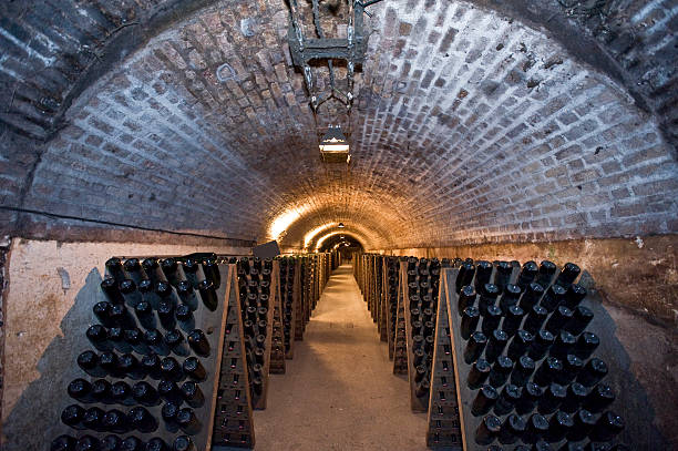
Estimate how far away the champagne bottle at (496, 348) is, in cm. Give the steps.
Opposite edges: (503, 331), (488, 362)
Real size: about 19.9 cm
Apparent size = sqrt((503 - 488)^2 + (362 - 331)^2) = 34 px
Focal length: about 310 px
Distance = focal length * real size / apparent size = 310 * 19.9 / 34 = 181.4 cm
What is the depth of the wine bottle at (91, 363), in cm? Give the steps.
Opposite edges: (77, 356), (104, 374)
Real size: about 18.1 cm
Apparent size = sqrt((104 - 77)^2 + (374 - 356)^2) = 32 px
Distance = focal length * real size / apparent size = 310 * 18.1 / 32 = 175.3 cm
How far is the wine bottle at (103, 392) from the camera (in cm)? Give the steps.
Opposite edges: (102, 378), (102, 402)
Real size: about 12.7 cm
Apparent size = 402 - 378 = 24 px
Distance = focal length * real size / apparent size = 310 * 12.7 / 24 = 164.0 cm
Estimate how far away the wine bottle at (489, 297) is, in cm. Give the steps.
Opposite edges: (494, 283), (481, 313)
Real size: about 20.3 cm
Apparent size = sqrt((494 - 481)^2 + (313 - 283)^2) = 33 px
Distance = focal length * real size / apparent size = 310 * 20.3 / 33 = 190.7 cm
